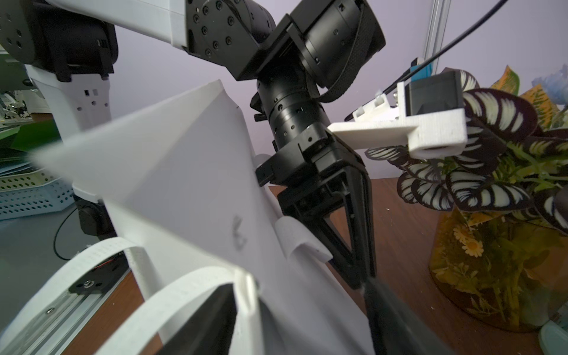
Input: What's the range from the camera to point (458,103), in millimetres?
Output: 123 mm
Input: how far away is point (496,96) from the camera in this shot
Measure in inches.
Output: 6.1 in
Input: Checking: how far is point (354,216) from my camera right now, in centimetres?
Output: 13.6 cm
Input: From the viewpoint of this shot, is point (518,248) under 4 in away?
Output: no
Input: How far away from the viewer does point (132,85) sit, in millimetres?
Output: 569 mm
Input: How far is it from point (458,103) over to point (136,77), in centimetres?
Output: 73.4 cm
